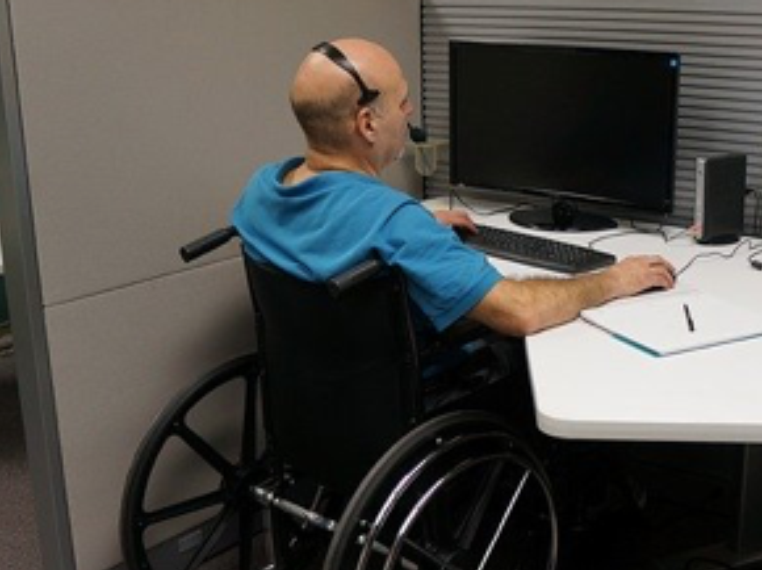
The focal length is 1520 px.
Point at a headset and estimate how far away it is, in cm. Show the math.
Location: (363, 87)
Edge pixels: (319, 43), (426, 140)
Apparent span = √((426 − 319)² + (140 − 43)²) = 144 px
Physical span ≈ 23.2 cm
Distance from the camera = focal length × physical span ÷ apparent span = 1520 × 23.2 ÷ 144 = 244.9 cm
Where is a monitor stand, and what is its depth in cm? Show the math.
Location: (560, 219)
Edge pixels: (511, 214), (616, 221)
Apparent span = √((616 − 511)² + (221 − 214)²) = 105 px
Physical span ≈ 21.4 cm
Distance from the camera = focal length × physical span ÷ apparent span = 1520 × 21.4 ÷ 105 = 309.8 cm
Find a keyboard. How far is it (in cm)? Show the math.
Location: (537, 250)
Edge pixels: (463, 237), (610, 263)
Apparent span = √((610 − 463)² + (263 − 237)²) = 149 px
Physical span ≈ 27.8 cm
Distance from the camera = focal length × physical span ÷ apparent span = 1520 × 27.8 ÷ 149 = 283.6 cm
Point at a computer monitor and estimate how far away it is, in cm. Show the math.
Location: (566, 130)
Edge pixels: (450, 106), (673, 151)
Apparent span = √((673 − 450)² + (151 − 106)²) = 227 px
Physical span ≈ 45.4 cm
Distance from the camera = focal length × physical span ÷ apparent span = 1520 × 45.4 ÷ 227 = 304.0 cm
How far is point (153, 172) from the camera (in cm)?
266.1
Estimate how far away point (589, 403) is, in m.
2.170
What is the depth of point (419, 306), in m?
2.350
